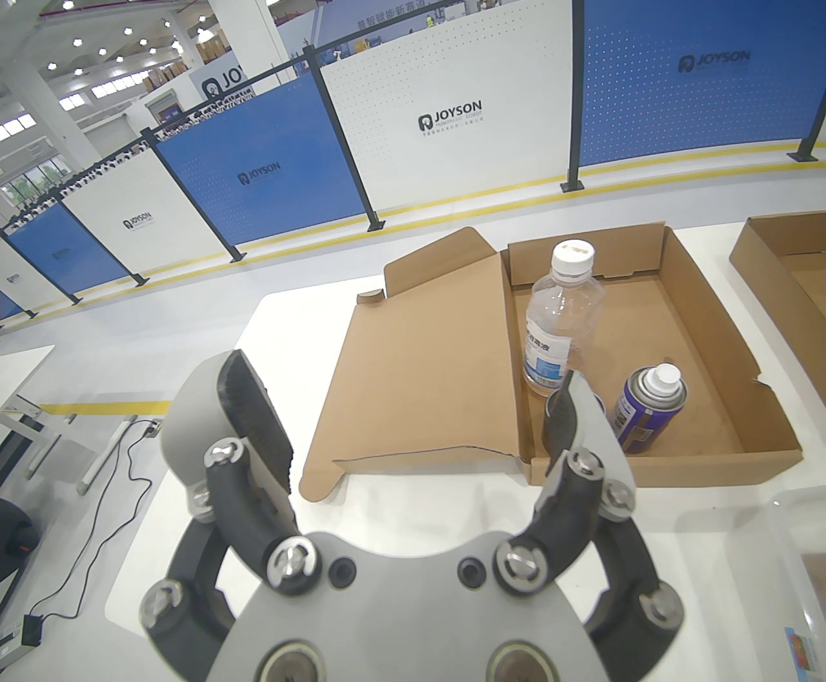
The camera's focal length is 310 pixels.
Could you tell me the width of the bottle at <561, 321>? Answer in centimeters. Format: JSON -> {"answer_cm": 5.9}
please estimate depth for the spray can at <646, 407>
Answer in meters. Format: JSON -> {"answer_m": 0.237}
